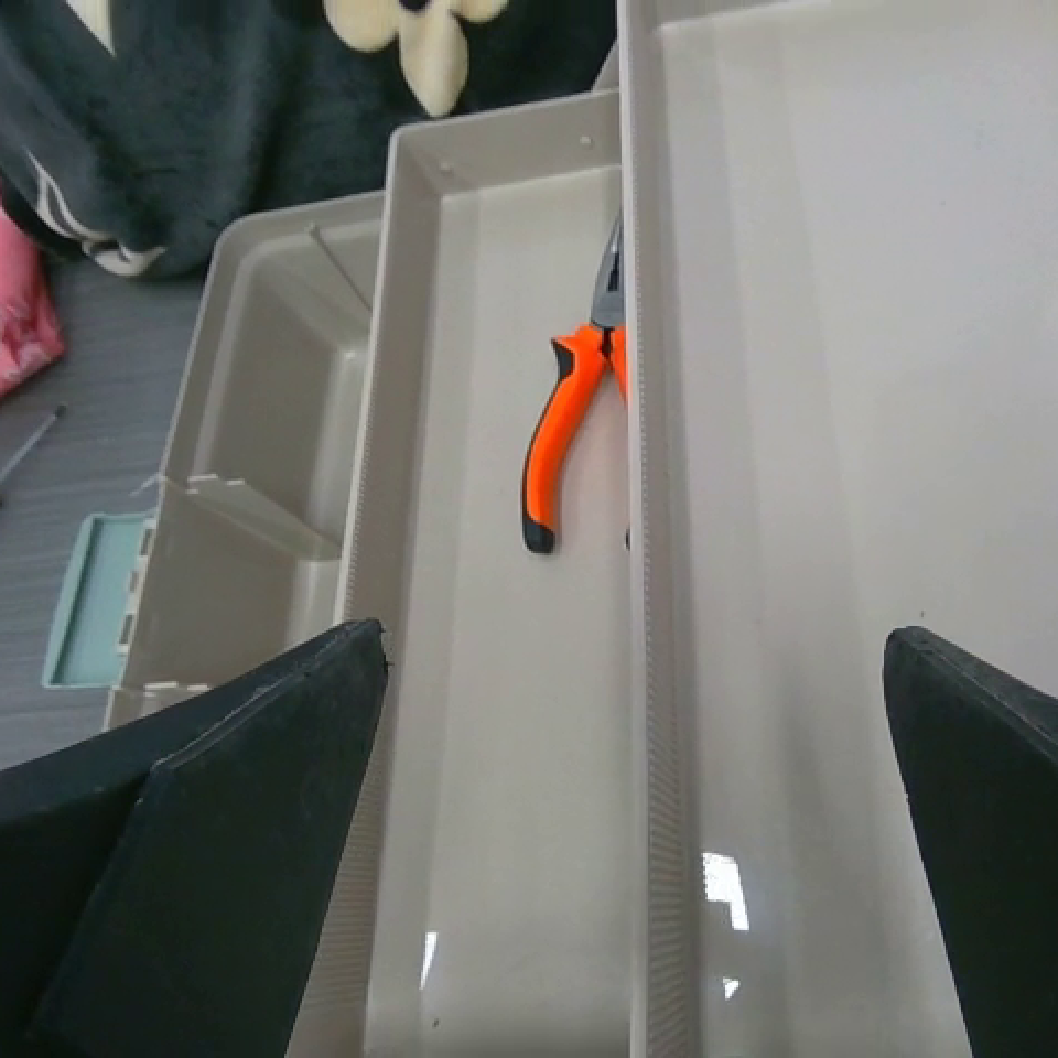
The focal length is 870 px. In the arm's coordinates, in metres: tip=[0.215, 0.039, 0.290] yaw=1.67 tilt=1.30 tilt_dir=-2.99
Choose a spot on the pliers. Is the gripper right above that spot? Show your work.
Pliers: pixel (594, 351)
Where the gripper would land: (704, 742)
Offset right in the image ~ -0.046 m
Offset up in the image ~ 0.166 m
Image right, in the arm's axes = (cos(yaw), sin(yaw)) = (cos(1.67), sin(1.67)) = (-0.099, 0.995)
Image up, in the arm's axes = (-sin(yaw), cos(yaw)) = (-0.995, -0.099)
Move = offset right * image right + offset up * image up = -0.046 * (-0.099, 0.995) + 0.166 * (-0.995, -0.099) = (-0.161, -0.062) m
Goal = tip + move = (0.215, 0.039) + (-0.161, -0.062) = (0.054, -0.023) m
Distance to move = sqrt((-0.161)**2 + (-0.062)**2) = 0.173 m
Lined up (within 0.02 m)? 0.173 >= 0.02, so no
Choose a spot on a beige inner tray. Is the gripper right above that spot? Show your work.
Beige inner tray: pixel (935, 402)
Where the gripper would land: (704, 742)
Offset right in the image ~ 0.072 m
Offset up in the image ~ 0.096 m
Image right, in the arm's axes = (cos(yaw), sin(yaw)) = (cos(1.67), sin(1.67)) = (-0.099, 0.995)
Image up, in the arm's axes = (-sin(yaw), cos(yaw)) = (-0.995, -0.099)
Move = offset right * image right + offset up * image up = 0.072 * (-0.099, 0.995) + 0.096 * (-0.995, -0.099) = (-0.103, 0.062) m
Goal = tip + move = (0.215, 0.039) + (-0.103, 0.062) = (0.112, 0.101) m
Distance to move = sqrt((-0.103)**2 + 0.062**2) = 0.120 m
Lined up (within 0.02 m)? 0.120 >= 0.02, so no
